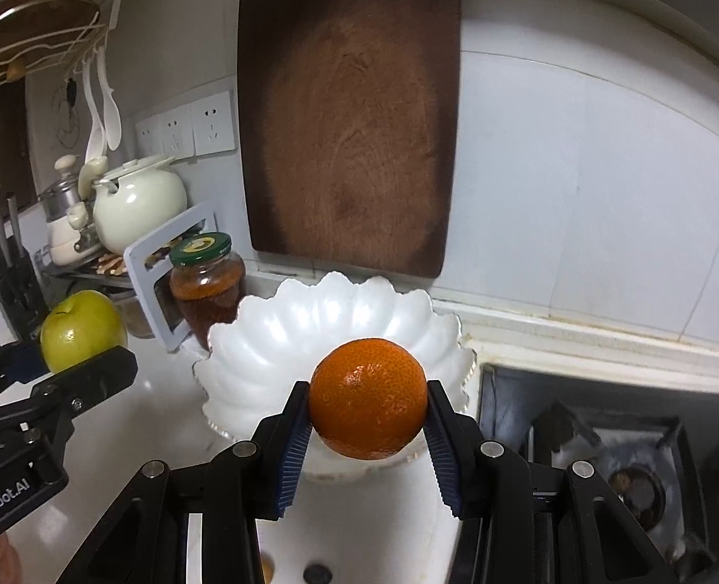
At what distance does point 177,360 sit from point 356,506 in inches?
12.17

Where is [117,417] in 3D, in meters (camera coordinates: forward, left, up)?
(0.292, 0.307, -0.154)

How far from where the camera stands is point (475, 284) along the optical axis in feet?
1.27

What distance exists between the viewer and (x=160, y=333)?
14.14 inches

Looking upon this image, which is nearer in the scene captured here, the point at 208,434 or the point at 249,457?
the point at 249,457

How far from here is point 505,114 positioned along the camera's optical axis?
27.2 centimetres

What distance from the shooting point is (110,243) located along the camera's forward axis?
351 mm

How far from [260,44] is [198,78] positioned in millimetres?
138

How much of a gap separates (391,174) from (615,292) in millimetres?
321

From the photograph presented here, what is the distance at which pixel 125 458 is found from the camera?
0.809 feet

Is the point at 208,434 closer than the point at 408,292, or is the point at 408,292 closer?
the point at 208,434

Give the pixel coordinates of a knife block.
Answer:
(11, 279)

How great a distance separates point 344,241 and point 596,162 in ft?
1.03

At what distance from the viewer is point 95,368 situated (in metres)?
0.09

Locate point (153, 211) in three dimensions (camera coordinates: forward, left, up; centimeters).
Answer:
(36.2, 28.2, 11.3)

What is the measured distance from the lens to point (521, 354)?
1.238ft

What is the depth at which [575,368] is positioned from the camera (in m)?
0.34

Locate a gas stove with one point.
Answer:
(637,464)

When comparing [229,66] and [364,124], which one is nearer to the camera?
[364,124]
